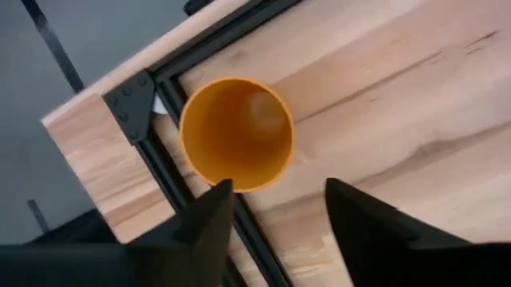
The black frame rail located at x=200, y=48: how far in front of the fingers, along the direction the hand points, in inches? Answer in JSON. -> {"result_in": 6.7}
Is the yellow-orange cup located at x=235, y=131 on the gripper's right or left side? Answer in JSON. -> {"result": "left"}
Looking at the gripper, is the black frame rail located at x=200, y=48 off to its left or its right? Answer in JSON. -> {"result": "left"}
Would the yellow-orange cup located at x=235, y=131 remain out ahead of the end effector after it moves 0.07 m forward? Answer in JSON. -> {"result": true}
